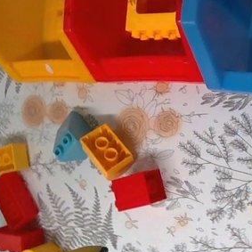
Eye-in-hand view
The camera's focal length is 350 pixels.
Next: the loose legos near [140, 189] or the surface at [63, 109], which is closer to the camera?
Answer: loose legos near [140, 189]
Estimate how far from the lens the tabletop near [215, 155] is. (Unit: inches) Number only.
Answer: 12.6
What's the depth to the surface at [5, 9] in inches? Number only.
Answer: 16.1
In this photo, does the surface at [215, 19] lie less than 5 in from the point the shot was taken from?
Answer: nope
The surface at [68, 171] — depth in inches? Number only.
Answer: 16.7
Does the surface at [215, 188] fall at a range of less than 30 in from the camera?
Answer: yep
